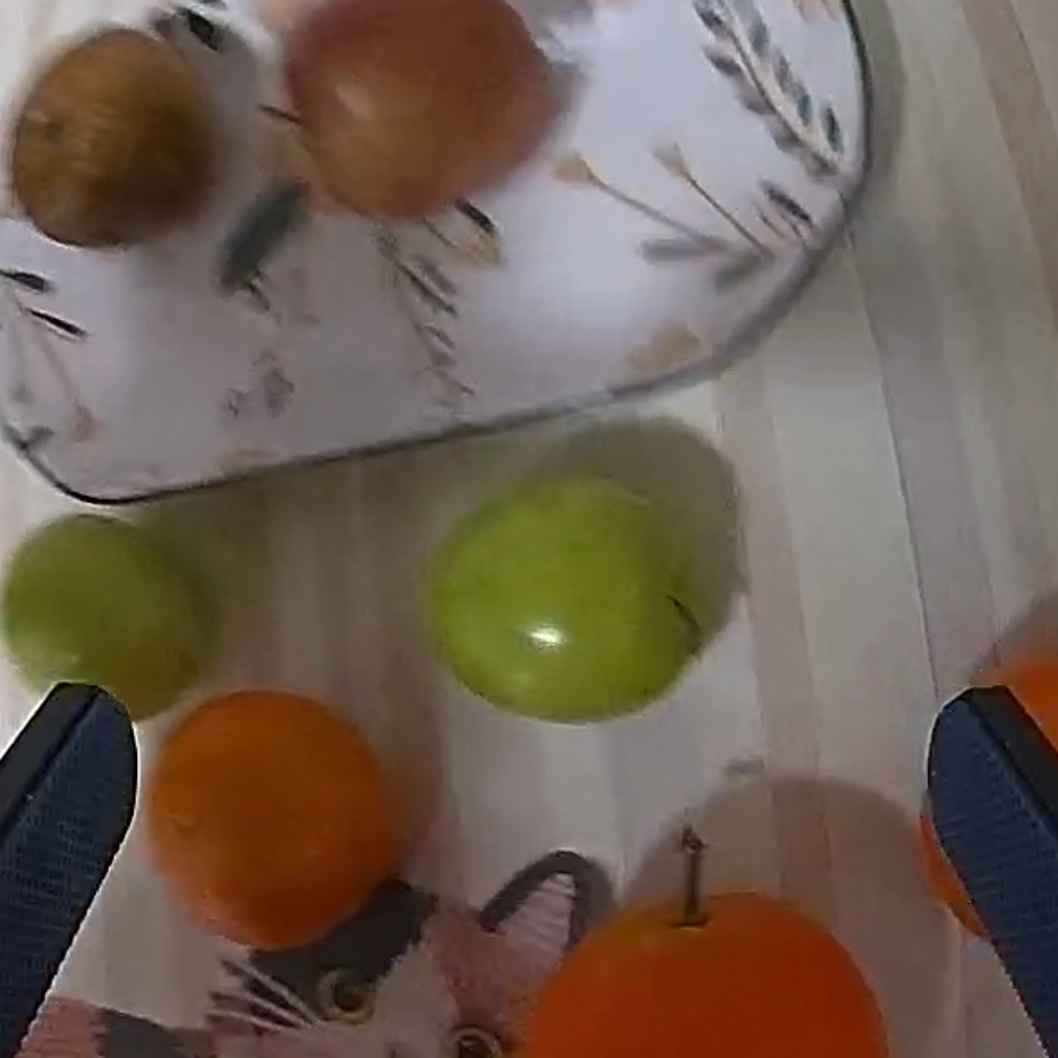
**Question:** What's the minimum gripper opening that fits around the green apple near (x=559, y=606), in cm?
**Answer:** 6cm

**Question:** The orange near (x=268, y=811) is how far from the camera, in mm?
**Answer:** 242mm

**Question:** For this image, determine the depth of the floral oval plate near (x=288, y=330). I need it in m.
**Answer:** 0.31m

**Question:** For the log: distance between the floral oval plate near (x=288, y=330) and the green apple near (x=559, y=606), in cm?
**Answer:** 13cm

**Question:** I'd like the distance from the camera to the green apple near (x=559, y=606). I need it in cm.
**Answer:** 23cm

